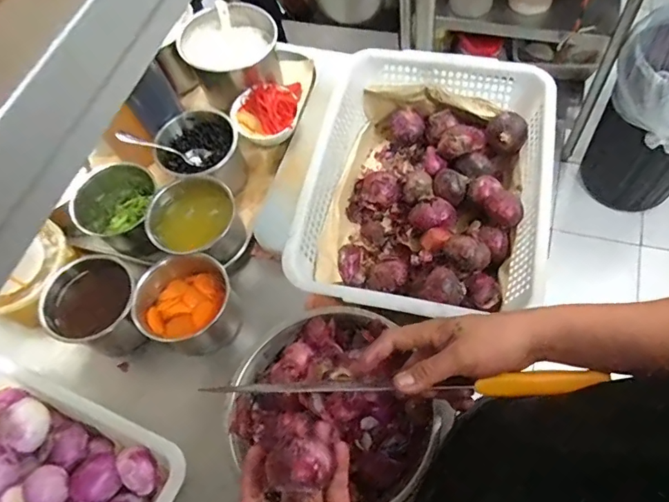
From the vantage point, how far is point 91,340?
668mm

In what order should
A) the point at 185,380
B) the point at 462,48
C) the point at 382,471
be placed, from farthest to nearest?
the point at 462,48
the point at 185,380
the point at 382,471

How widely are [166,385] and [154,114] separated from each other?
417mm

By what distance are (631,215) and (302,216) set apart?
60.00 inches

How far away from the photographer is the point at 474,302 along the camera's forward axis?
560 mm

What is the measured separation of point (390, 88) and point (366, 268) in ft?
0.933

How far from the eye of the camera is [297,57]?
3.015ft

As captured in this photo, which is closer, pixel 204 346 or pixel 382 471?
pixel 382 471

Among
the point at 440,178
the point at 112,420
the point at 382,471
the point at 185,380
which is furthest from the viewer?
the point at 185,380

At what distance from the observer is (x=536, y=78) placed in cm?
65.7

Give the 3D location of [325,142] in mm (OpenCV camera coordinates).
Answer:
(-10, -144, 658)

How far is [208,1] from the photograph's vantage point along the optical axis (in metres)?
0.849

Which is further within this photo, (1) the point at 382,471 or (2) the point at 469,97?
(2) the point at 469,97

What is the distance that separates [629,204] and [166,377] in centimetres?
189.2

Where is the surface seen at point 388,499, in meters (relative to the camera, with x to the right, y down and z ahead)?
(0.058, 0.266, 0.501)

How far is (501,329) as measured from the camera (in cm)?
40.4

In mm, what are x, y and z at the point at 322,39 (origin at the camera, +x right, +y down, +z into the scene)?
(-33, -693, 1635)

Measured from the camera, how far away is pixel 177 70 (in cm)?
91.2

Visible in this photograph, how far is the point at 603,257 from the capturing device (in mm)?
1660

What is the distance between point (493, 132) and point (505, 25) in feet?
3.262

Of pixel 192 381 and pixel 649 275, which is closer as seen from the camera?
pixel 192 381

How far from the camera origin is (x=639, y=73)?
1.242 metres

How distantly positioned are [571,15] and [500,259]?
1.128 meters
